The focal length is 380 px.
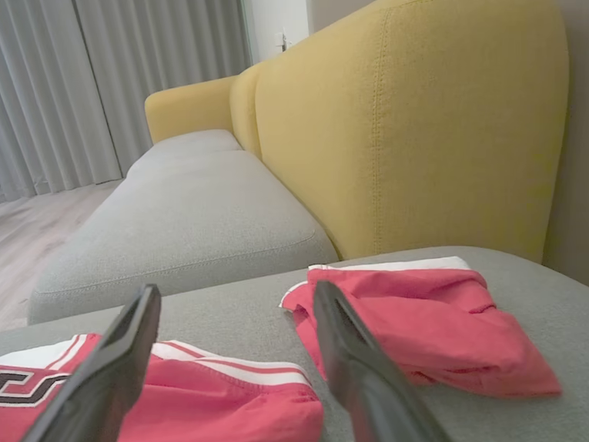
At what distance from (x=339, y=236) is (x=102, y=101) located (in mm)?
3435

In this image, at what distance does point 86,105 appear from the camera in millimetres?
3332

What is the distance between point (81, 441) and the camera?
0.056 m

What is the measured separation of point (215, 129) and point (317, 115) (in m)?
2.090

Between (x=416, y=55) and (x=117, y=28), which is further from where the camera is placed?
(x=117, y=28)

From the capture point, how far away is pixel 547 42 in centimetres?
56.3

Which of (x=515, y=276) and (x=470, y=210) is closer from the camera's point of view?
(x=515, y=276)

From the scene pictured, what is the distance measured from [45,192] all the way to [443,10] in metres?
3.883

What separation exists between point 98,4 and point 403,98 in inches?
141.48

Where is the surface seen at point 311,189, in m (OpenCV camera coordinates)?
(0.033, -0.066, 0.836)

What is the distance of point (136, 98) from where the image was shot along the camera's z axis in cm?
344.1

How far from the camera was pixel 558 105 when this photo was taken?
591 mm

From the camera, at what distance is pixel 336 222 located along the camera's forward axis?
0.697 meters

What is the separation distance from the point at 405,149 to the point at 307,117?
11.69 inches

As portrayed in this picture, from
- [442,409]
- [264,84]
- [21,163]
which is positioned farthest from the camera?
[21,163]

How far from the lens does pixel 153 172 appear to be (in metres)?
1.328

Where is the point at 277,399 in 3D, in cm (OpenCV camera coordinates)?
(-0.9, 10.6, 21.7)

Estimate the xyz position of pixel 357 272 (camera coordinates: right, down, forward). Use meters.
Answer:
(0.053, 0.044, 0.334)

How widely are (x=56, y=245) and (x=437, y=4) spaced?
2.024 metres

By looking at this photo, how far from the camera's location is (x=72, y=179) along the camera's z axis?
11.366 ft

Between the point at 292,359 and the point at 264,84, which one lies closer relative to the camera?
the point at 292,359

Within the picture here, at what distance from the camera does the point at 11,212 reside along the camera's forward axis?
2857 millimetres

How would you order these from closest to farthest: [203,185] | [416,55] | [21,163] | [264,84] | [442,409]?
[442,409] → [416,55] → [203,185] → [264,84] → [21,163]
